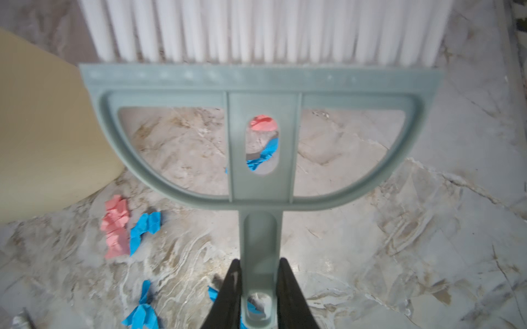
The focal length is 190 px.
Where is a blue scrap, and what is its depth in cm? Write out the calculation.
Location: (149, 223)
Edges: (129, 241), (160, 213)
Size in pixels = sqrt((160 - 129)**2 + (241 - 213)**2) = 42 px
Physical size ~ 6.6 cm
Depth = focal length * physical size / size in pixels = 190 * 6.6 / 42 = 29.9 cm
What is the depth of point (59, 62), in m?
0.239
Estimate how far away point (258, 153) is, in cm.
26.7
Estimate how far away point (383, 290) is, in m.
0.241
